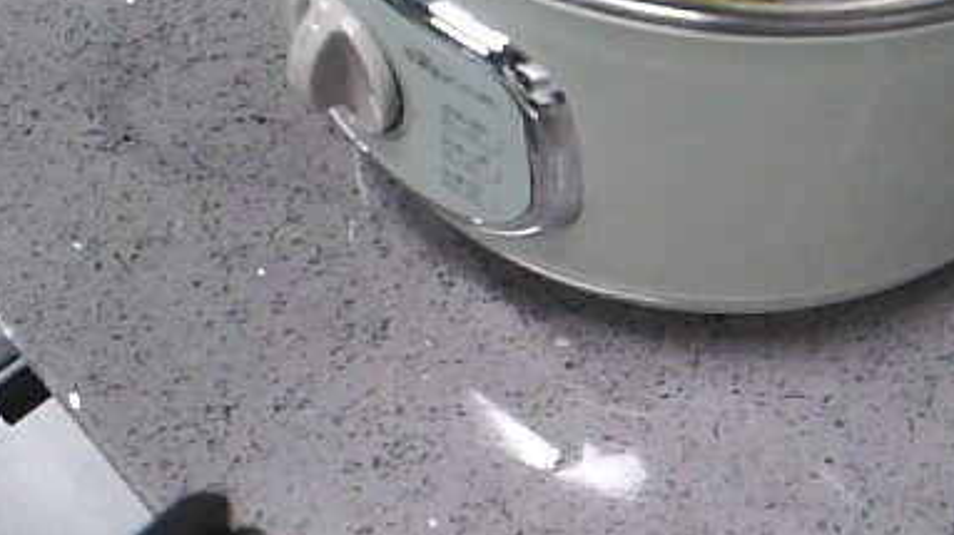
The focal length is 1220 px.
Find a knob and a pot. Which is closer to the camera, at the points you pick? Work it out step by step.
Knob: pixel (340, 65), depth ≈ 29.5 cm
Pot: pixel (653, 128), depth ≈ 26.3 cm
Comparison: 26.3 < 29.5
Closer: pot
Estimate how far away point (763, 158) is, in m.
0.268
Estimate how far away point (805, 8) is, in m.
0.237
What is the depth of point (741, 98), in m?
0.252
